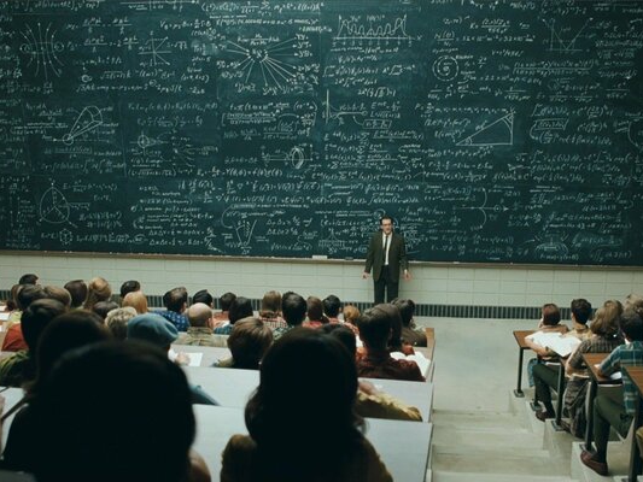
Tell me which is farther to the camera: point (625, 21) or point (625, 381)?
point (625, 21)

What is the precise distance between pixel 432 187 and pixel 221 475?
6505 mm

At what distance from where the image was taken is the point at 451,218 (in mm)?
8140

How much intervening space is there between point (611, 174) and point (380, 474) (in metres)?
6.98

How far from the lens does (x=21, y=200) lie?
878 cm

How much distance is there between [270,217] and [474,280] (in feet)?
8.79

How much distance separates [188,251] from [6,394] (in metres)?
5.87

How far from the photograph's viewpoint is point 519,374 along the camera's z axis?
613 cm

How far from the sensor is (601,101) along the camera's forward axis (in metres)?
7.66

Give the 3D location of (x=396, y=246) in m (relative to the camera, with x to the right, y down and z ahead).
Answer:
(0.90, 0.07, 8.00)

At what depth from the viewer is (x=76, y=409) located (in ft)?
3.93

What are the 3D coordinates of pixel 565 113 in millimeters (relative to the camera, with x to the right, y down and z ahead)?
(2866, -1497, 7738)

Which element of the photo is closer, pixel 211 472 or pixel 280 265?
pixel 211 472

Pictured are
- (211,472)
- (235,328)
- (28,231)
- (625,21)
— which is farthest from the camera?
(28,231)

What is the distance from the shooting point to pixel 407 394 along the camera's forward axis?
3158 mm

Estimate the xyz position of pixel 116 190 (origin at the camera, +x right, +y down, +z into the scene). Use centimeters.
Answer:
(-263, -64, 857)

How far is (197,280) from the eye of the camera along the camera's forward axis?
28.5 feet

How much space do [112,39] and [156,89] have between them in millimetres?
804

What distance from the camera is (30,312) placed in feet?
9.86

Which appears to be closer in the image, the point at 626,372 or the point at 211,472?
the point at 211,472

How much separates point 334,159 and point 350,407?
21.4 feet

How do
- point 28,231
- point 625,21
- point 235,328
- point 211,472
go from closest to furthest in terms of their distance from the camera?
point 211,472, point 235,328, point 625,21, point 28,231

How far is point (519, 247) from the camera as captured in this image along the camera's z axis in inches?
320
